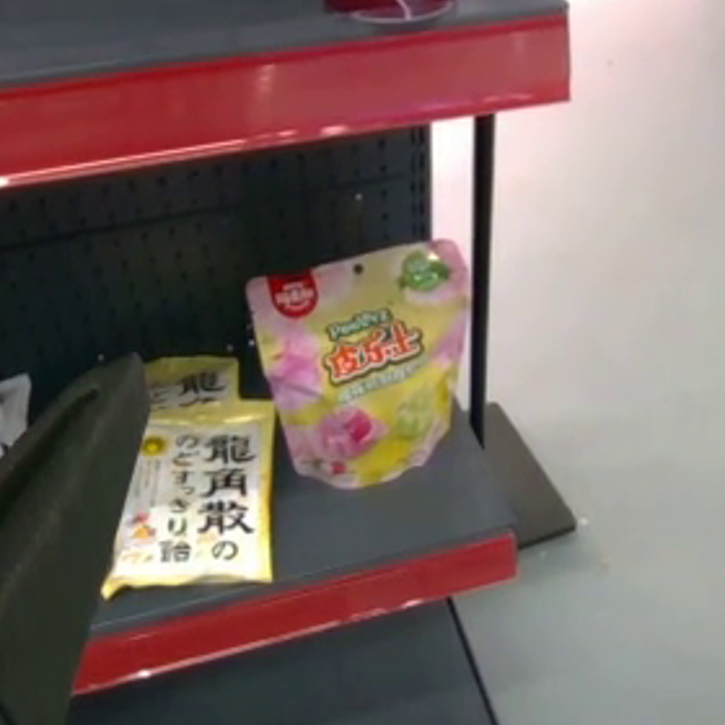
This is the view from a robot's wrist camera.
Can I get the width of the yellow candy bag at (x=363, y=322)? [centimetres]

Around 15.9 centimetres

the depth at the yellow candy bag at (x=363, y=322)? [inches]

Around 26.1 inches

